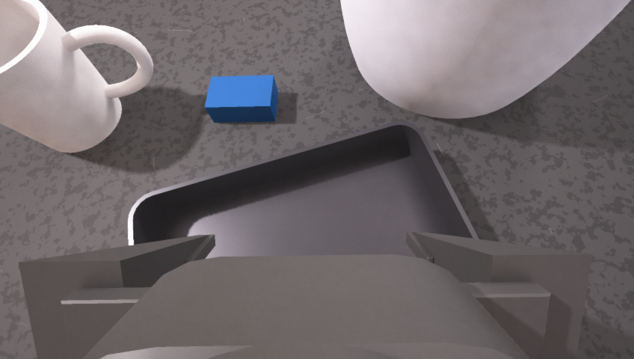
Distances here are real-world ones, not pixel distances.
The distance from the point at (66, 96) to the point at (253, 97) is 11.6 cm.
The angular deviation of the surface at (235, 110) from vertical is 2°.
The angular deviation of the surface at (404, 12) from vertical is 2°.
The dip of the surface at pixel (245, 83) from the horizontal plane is 0°.
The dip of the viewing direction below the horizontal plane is 65°.
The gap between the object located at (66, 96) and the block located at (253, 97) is 3.9 cm.
